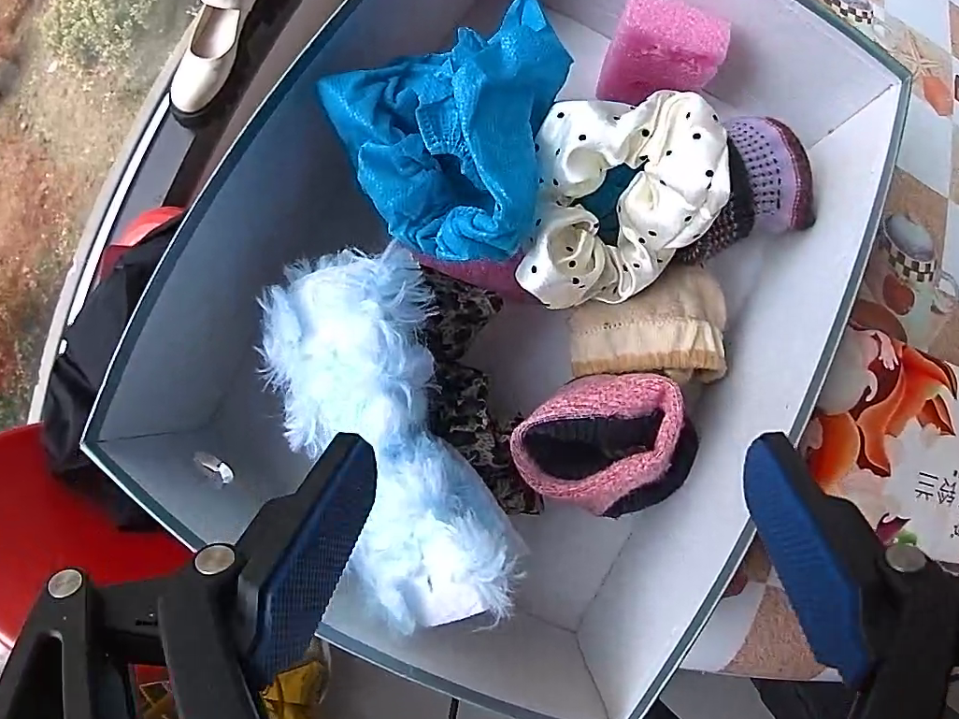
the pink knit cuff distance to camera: 20.5cm
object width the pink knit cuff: 6.3cm
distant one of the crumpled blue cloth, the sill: The sill
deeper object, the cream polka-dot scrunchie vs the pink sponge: The pink sponge
